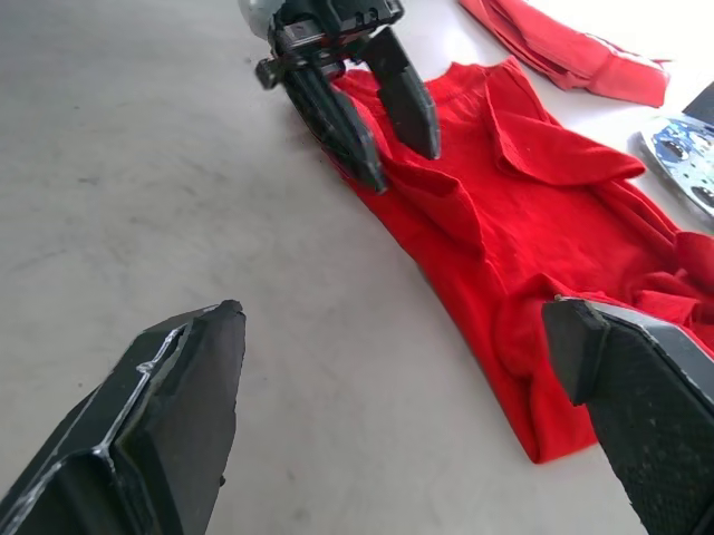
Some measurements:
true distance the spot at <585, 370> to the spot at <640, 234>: 26.7 centimetres.
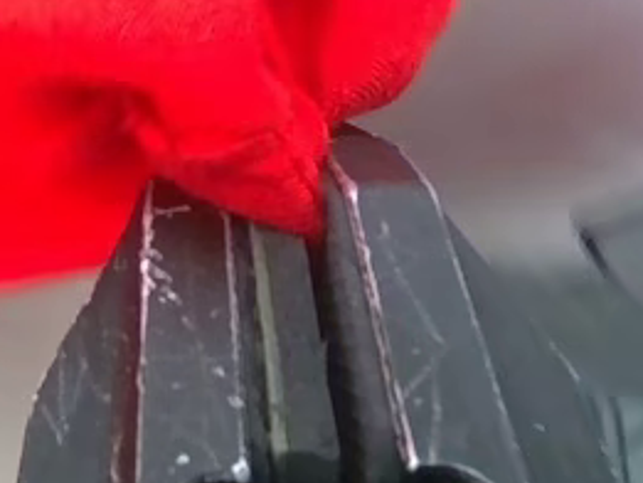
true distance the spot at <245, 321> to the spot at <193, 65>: 1.8 centimetres.
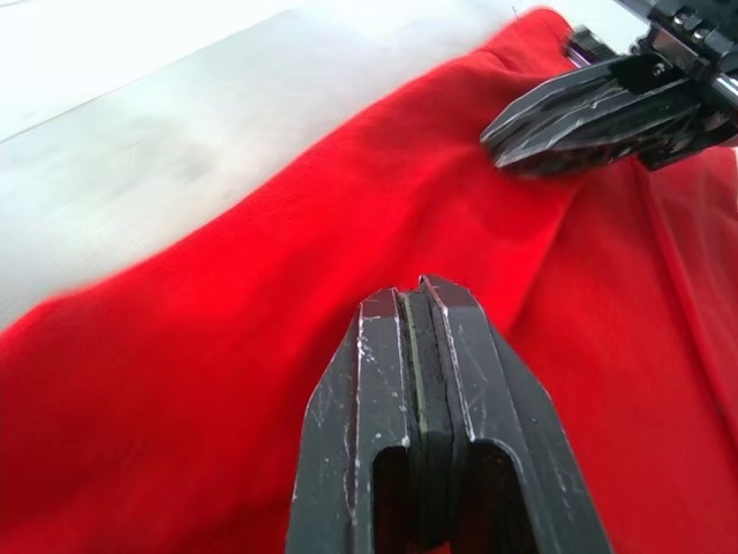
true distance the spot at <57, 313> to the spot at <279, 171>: 6.5 centimetres.
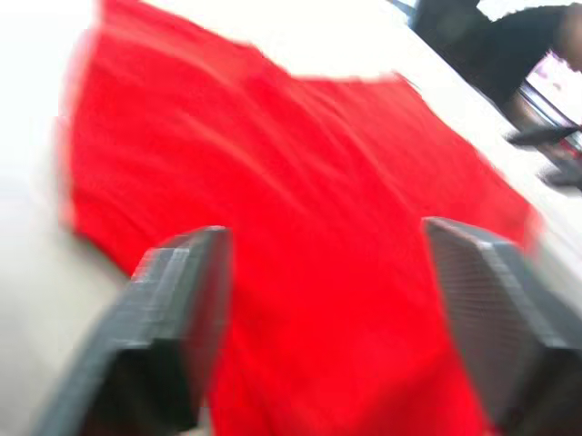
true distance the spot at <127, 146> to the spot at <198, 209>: 4.7 centimetres.
